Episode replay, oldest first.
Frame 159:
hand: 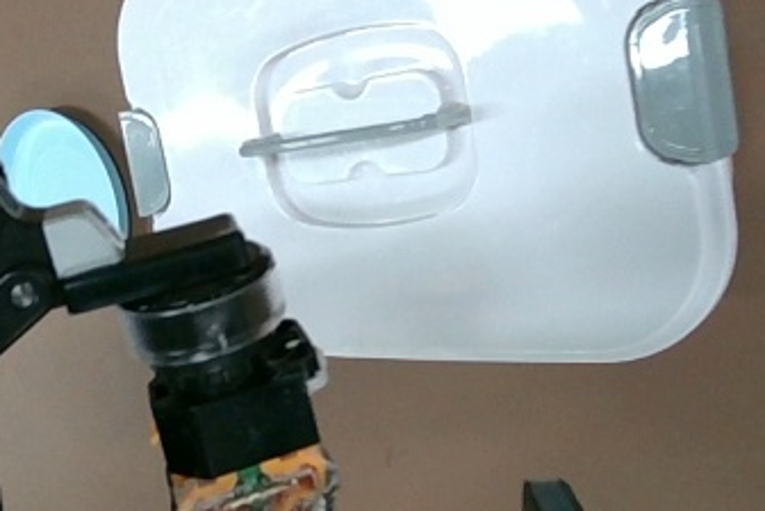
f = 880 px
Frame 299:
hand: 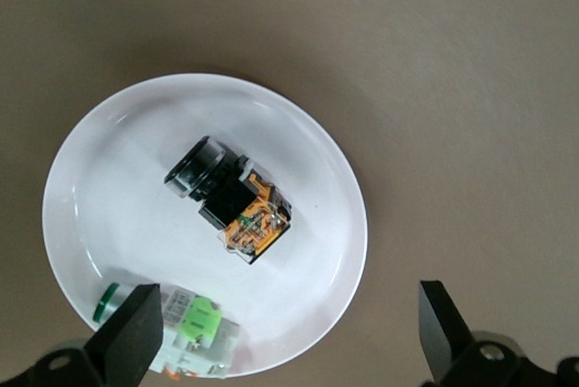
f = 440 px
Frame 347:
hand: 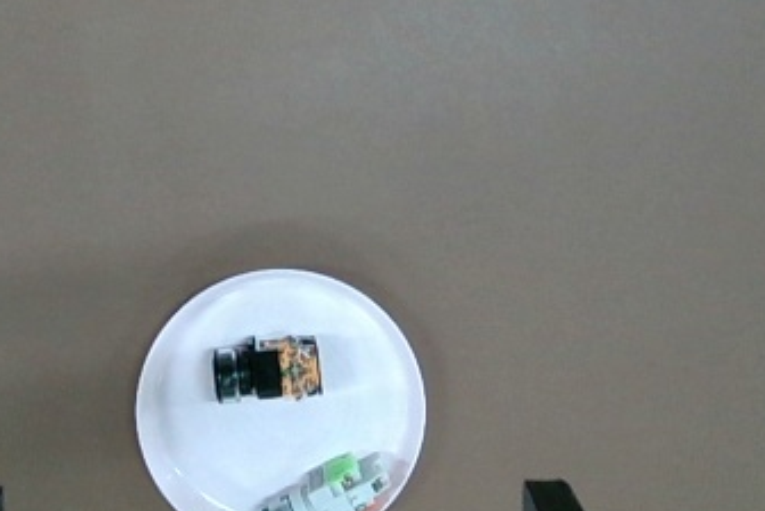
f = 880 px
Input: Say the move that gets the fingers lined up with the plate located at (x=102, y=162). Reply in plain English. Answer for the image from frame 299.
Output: Translate 114 mm to the left and 30 mm up.
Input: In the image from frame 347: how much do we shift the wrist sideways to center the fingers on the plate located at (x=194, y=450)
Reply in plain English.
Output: About 68 mm to the left, I think.
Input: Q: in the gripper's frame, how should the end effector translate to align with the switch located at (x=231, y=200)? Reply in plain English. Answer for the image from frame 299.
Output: Move the gripper 34 mm to the left and 15 mm up.
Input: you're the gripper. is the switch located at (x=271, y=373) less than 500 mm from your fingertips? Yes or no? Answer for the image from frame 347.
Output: yes
